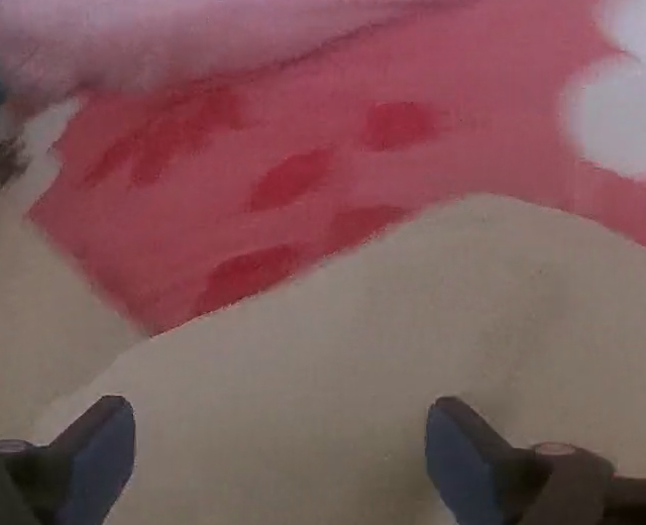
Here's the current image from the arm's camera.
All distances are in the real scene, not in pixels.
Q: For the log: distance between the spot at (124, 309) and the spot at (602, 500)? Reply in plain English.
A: The Euclidean distance from the spot at (124, 309) to the spot at (602, 500) measures 338 mm.
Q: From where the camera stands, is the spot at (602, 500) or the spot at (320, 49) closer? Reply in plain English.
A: Comparing the spot at (602, 500) and the spot at (320, 49), the smaller distance from the camera belongs to the spot at (602, 500).
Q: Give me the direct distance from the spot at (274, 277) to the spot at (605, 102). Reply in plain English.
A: In the real scene, the spot at (274, 277) and the spot at (605, 102) are separated by 200 mm, point to point.
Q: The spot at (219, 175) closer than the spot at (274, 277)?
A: Nope
